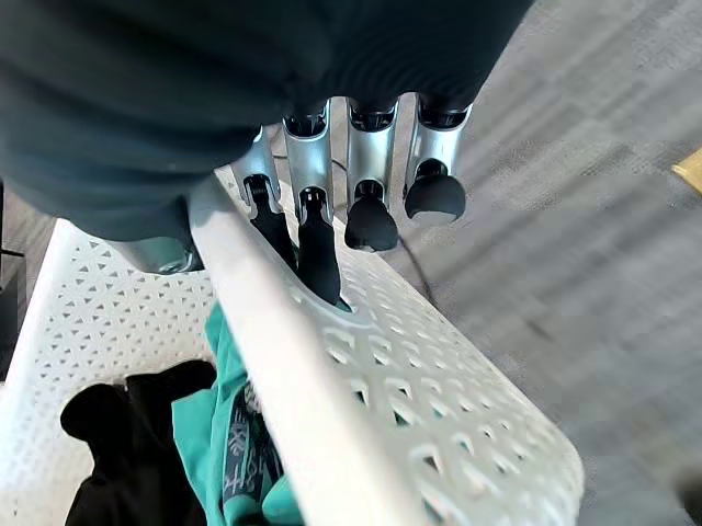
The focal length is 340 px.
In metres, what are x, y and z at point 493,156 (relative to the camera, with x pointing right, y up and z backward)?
(0.304, 0.233, -0.655)

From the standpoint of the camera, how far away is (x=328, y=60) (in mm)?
63

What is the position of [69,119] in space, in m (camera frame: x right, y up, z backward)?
(-0.036, 0.022, -0.048)

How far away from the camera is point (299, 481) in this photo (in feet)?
0.20

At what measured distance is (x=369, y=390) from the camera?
0.277 ft

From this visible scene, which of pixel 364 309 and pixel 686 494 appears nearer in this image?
pixel 364 309

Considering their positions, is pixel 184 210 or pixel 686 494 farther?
pixel 686 494

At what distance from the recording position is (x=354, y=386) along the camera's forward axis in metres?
0.08

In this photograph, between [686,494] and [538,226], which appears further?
[538,226]

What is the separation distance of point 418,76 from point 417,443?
0.08 metres

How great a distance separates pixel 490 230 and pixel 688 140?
0.976 feet

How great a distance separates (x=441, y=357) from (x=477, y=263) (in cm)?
54.8

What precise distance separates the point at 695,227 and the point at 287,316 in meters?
0.67

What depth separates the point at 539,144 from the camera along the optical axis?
618mm

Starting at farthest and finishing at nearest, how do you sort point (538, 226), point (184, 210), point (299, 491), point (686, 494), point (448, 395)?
point (538, 226), point (686, 494), point (448, 395), point (184, 210), point (299, 491)

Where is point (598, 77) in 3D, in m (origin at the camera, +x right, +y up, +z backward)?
(0.455, 0.345, -0.587)

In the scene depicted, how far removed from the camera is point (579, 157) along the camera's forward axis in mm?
580

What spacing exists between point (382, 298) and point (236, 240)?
9.2 centimetres

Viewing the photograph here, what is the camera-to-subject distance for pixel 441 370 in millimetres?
126

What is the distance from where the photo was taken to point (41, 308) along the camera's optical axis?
16.7 centimetres

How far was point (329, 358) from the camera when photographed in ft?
0.23

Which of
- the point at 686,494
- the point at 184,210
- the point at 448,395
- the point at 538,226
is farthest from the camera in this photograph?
the point at 538,226

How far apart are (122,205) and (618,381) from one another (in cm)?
64.1
